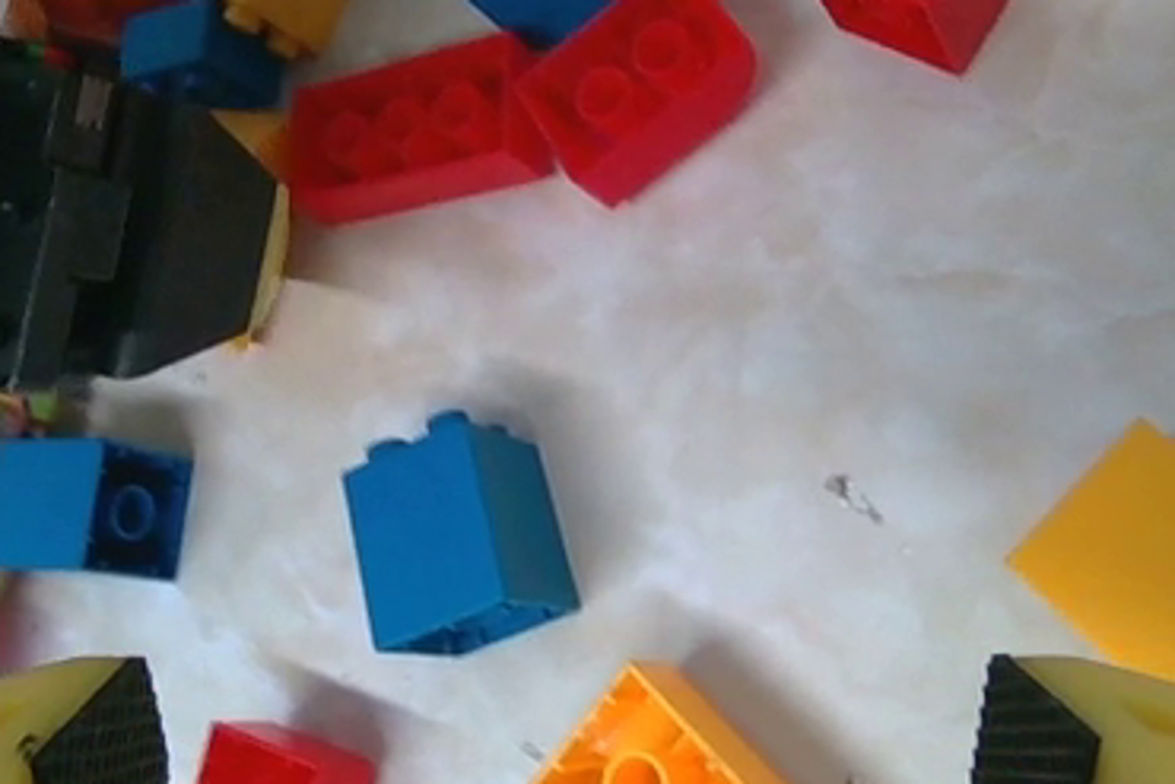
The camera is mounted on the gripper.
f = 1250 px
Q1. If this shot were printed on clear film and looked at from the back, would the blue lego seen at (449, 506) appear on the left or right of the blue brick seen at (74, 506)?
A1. Left

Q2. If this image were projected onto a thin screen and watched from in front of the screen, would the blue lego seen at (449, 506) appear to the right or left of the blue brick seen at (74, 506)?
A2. Right

